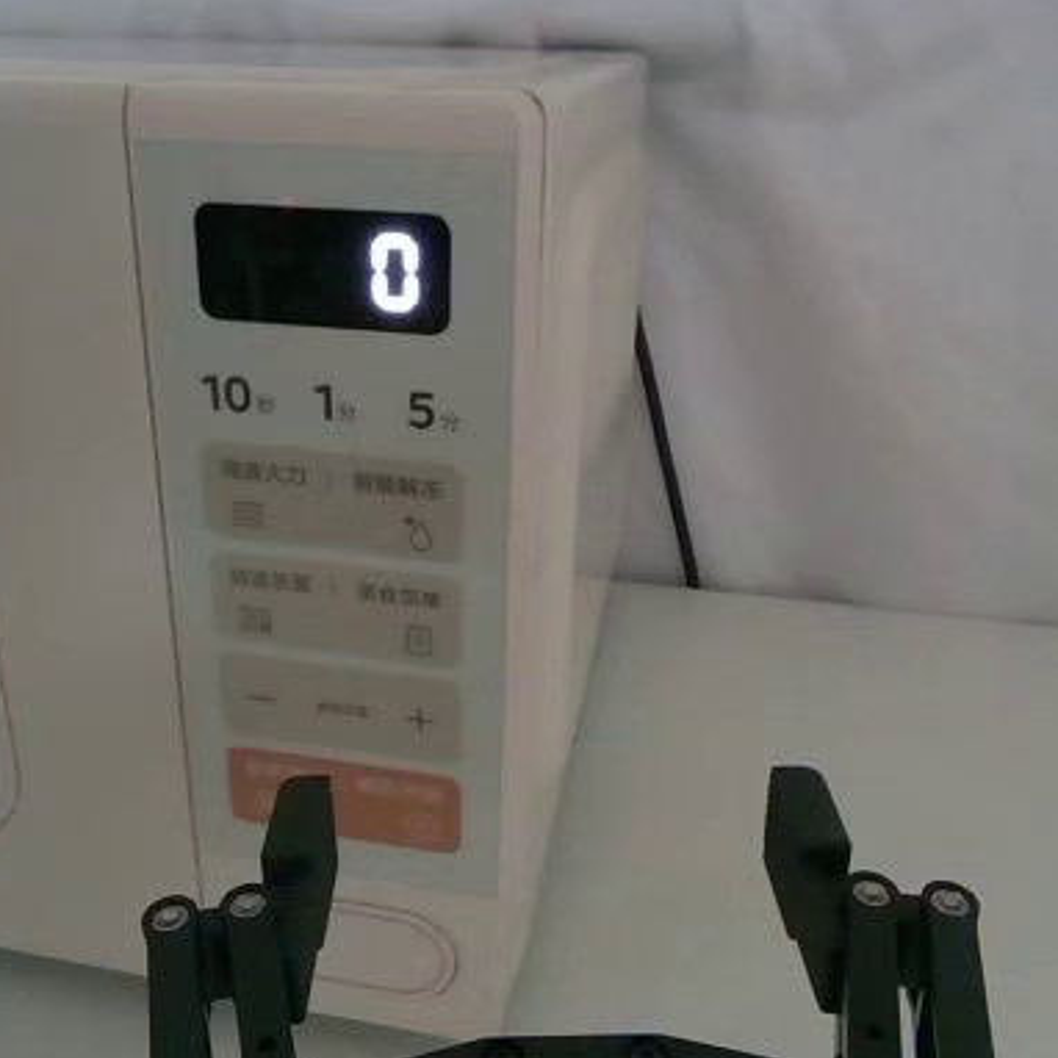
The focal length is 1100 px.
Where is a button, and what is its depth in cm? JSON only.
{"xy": [272, 699], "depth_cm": 25.4}
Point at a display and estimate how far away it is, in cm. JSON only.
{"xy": [272, 264], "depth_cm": 21.6}
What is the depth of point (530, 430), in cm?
22.4
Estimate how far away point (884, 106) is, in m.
0.448
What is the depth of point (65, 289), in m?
0.228
